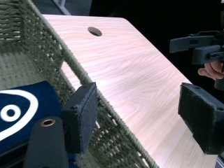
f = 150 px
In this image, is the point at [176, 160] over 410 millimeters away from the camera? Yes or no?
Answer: no
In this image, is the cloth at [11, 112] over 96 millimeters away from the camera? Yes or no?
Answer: yes
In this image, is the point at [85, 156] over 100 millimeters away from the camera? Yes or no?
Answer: yes
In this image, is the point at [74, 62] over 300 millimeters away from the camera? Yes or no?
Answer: no
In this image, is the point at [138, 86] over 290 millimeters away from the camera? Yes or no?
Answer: yes
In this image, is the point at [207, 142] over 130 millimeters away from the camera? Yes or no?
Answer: no
